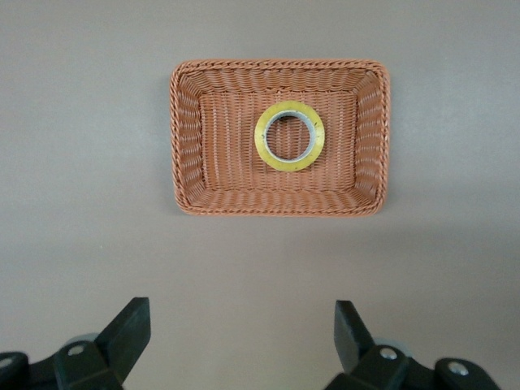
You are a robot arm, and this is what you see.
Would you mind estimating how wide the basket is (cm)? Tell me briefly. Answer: Close to 24.5 centimetres.
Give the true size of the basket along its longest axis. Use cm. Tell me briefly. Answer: close to 34.5 centimetres
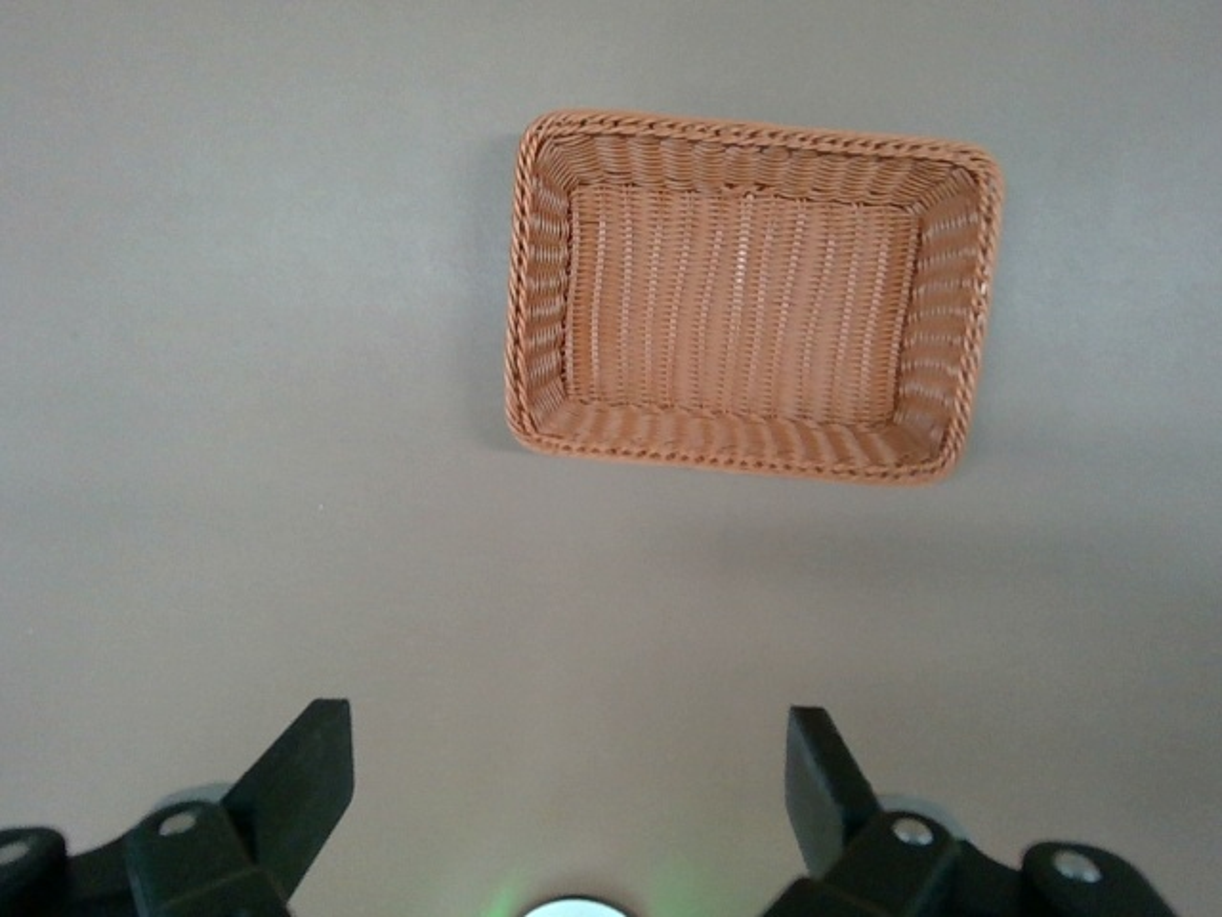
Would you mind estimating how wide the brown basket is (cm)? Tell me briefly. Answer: Close to 24.6 centimetres.
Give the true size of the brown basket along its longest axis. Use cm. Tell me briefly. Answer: close to 34.5 centimetres
